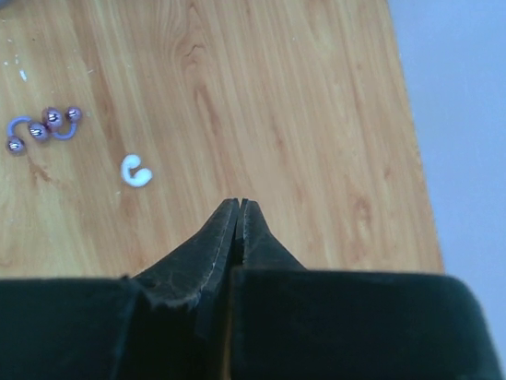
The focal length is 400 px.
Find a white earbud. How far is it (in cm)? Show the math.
Position in the image: (139, 179)
Endpoints: (124, 160), (145, 185)
Size in the image = √((145 - 124)² + (185 - 160)²) = 33 px
Actual size ≈ 2.8 cm
Depth = focal length × actual size / size in the image = 400 × 2.8 / 33 = 33.9 cm
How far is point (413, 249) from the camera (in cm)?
56.6
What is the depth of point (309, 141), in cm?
46.4
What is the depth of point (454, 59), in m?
0.525
